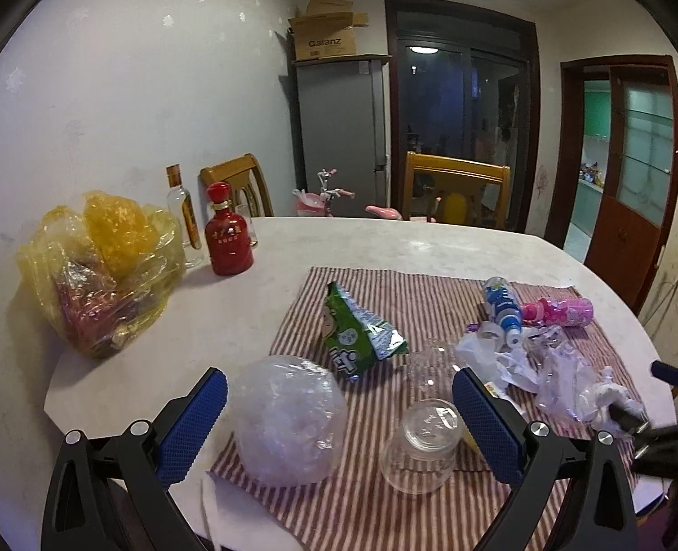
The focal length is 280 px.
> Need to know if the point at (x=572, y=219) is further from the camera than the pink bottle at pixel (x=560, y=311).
yes
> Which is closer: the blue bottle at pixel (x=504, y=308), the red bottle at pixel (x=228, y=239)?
blue bottle
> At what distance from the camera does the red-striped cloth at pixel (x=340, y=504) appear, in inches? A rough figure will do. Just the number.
8
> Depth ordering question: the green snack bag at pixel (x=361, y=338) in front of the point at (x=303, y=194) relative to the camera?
yes
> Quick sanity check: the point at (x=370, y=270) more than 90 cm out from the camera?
no
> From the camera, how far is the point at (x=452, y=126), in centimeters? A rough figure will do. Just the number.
230
